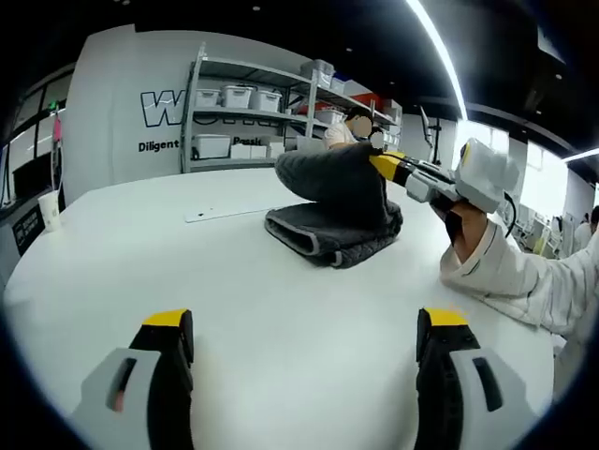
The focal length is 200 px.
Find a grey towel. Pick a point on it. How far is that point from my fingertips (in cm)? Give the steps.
Where the fingertips would meet: pixel (299, 301), depth: about 12.4 cm
Grey towel: pixel (352, 220), depth: about 30.1 cm
Ahead = object depth - fingertip depth = 30.1 - 12.4 = 17.7 cm
Right of the fingertips: about 7.9 cm
Down from the fingertips: about -5.7 cm
Total distance = sqrt(ahead^2 + right^2 + down^2) = sqrt(17.7^2 + 7.9^2 + (-5.7)^2) = 20.2 cm
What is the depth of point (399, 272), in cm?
22.5
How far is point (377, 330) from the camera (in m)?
0.140
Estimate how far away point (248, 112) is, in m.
1.787
